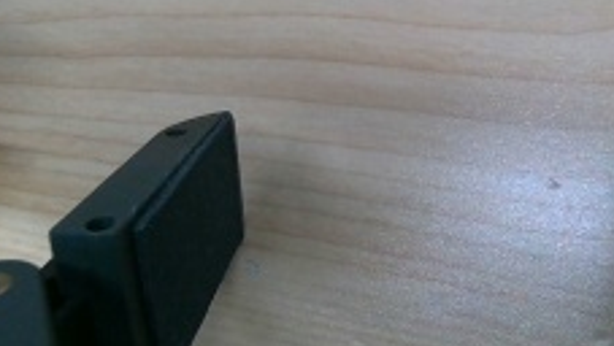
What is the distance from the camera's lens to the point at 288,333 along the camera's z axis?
9.8 cm

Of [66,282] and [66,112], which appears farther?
[66,112]

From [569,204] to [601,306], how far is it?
0.059 feet

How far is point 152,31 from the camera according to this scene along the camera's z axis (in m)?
0.127

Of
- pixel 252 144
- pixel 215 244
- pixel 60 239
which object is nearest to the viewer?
pixel 60 239

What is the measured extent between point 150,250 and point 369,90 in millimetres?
59

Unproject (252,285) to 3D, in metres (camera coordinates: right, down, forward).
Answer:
(-0.008, 0.018, 0.102)

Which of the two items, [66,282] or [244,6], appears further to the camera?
[244,6]

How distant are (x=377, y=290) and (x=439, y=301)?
10mm

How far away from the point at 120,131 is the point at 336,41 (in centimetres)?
4.5

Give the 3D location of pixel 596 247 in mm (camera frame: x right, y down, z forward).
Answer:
(49, 13, 94)

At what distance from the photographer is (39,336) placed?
0.057 metres

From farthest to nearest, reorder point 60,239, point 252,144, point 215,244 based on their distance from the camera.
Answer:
point 252,144
point 215,244
point 60,239

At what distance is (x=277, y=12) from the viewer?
4.88 inches

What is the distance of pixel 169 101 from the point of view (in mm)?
119

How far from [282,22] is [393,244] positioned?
53 mm

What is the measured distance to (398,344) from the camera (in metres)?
0.094

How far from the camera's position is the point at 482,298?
94 mm

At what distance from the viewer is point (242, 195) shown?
0.343 feet

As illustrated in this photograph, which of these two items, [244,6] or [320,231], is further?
[244,6]

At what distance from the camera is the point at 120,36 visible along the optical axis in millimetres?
128

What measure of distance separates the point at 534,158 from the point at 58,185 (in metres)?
0.087

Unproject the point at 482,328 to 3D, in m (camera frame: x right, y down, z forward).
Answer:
(0.028, 0.025, 0.092)
